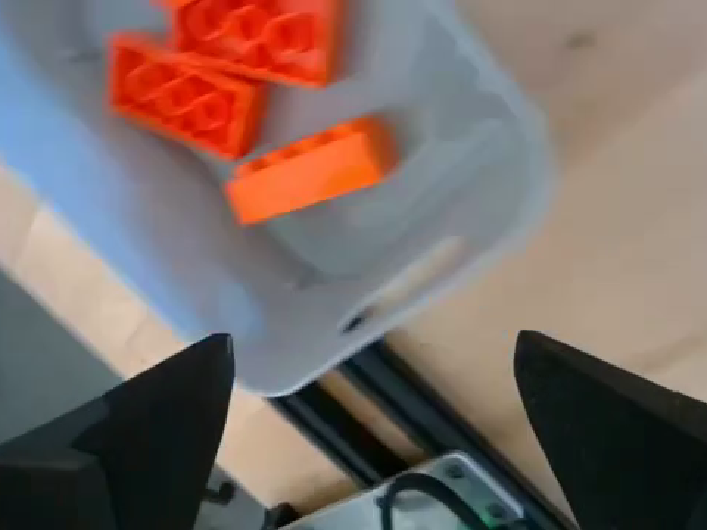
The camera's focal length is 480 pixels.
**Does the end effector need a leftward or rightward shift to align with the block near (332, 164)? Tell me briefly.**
Left!

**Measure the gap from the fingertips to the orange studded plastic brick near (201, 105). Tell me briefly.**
Estimated at 137 mm.

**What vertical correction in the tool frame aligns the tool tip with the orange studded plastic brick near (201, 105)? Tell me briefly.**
You'd move 52 mm up.

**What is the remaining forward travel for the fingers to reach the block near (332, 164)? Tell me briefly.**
Close to 87 mm.

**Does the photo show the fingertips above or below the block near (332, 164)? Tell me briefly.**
The fingertips appear below the block near (332, 164) in the photo.

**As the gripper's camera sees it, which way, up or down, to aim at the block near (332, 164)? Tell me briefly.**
Up in the wrist-cam view.

